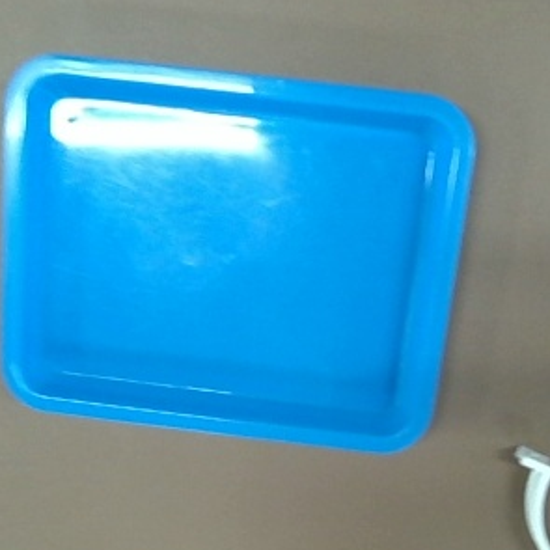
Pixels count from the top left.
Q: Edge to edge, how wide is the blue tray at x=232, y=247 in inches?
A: 13.1 in
